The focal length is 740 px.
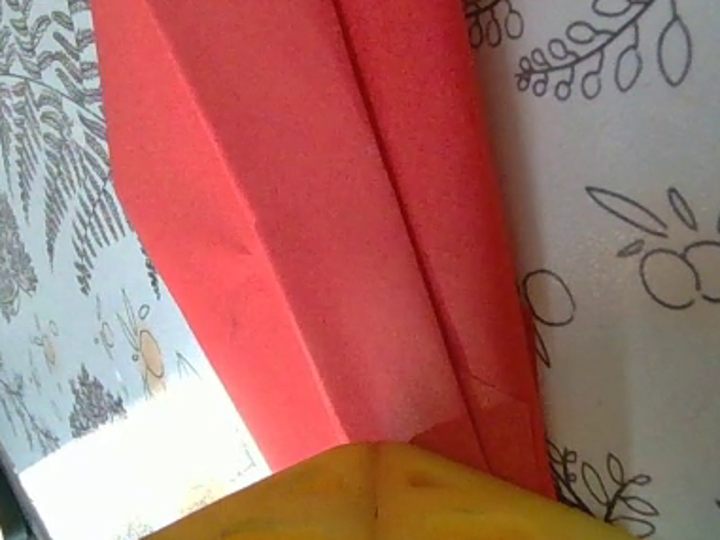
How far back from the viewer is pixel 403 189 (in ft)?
0.24

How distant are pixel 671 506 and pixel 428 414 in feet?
0.09

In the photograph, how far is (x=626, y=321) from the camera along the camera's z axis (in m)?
0.06

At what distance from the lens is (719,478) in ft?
0.20

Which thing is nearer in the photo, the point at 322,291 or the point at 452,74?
the point at 452,74

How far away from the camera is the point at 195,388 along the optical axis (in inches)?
5.60

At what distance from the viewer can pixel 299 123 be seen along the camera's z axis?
0.08 metres

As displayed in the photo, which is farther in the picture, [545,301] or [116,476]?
[116,476]

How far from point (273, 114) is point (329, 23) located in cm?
1.5

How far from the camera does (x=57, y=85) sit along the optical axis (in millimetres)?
158

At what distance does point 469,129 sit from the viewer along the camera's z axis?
6.8cm

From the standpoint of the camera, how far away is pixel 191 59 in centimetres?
9.0

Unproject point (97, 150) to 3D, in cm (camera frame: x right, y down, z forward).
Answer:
(-5.4, -2.5, 15.0)

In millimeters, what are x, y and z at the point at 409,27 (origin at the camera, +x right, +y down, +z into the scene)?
(5, -22, 66)

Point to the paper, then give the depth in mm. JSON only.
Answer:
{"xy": [269, 89], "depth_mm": 80}

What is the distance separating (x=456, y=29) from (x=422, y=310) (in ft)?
0.09

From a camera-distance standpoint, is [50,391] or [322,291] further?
[50,391]

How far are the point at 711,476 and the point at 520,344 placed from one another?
2.0cm
